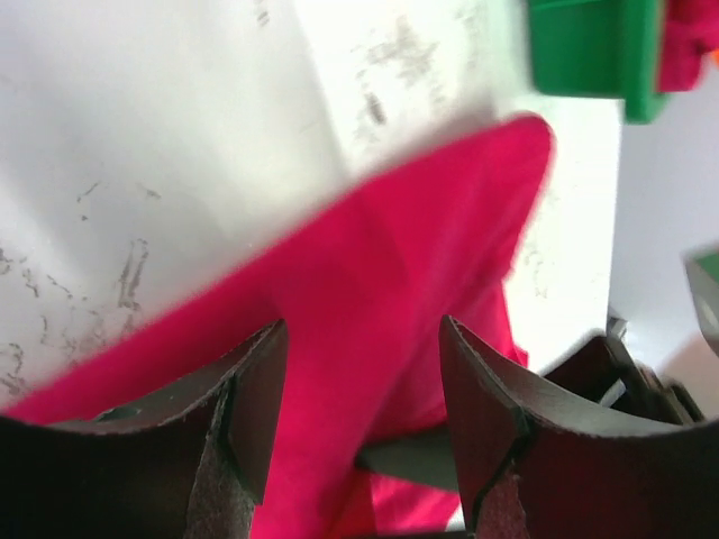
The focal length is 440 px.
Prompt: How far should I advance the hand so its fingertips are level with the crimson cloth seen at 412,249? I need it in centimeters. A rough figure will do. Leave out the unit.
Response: 4

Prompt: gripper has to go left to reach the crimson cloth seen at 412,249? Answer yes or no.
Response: no

